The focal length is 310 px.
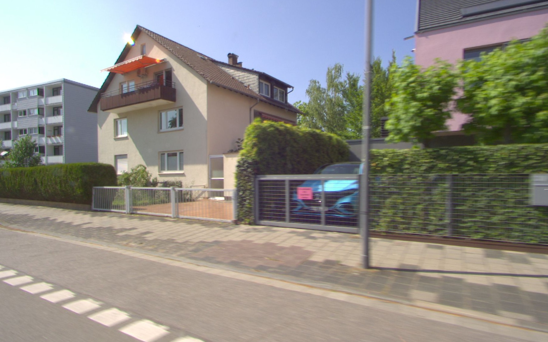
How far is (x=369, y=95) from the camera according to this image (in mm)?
5056

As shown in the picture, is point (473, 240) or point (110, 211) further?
point (110, 211)

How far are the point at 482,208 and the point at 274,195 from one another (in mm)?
5169

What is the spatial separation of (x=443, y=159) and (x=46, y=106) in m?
52.1

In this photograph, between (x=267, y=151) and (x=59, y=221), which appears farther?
(x=59, y=221)

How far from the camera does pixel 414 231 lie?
21.9 ft

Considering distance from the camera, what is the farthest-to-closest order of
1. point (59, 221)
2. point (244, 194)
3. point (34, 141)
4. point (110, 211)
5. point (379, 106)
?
point (34, 141), point (379, 106), point (110, 211), point (59, 221), point (244, 194)

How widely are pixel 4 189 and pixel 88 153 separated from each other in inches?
1190

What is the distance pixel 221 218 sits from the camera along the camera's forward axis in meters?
10.1

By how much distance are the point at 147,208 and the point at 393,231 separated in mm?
10459

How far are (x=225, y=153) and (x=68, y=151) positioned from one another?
33.0m

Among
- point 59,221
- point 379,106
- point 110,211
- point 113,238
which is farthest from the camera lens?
point 379,106

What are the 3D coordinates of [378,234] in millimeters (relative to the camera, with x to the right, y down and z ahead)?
(2295, 1349, 6961)

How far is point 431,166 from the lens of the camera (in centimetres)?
654

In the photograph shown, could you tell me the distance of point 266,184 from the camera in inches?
357

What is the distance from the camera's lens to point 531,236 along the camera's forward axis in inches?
226

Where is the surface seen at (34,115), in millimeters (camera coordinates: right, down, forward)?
(-34861, -7790, 44210)

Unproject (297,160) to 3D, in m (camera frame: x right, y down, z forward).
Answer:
(0.78, -0.34, 10.58)

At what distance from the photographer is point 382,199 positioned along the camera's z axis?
23.2ft

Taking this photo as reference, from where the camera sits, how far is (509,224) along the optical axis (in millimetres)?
5931

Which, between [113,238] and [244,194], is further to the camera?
[244,194]

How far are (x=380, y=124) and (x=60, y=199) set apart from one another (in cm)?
1810

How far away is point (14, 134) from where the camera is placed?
150ft
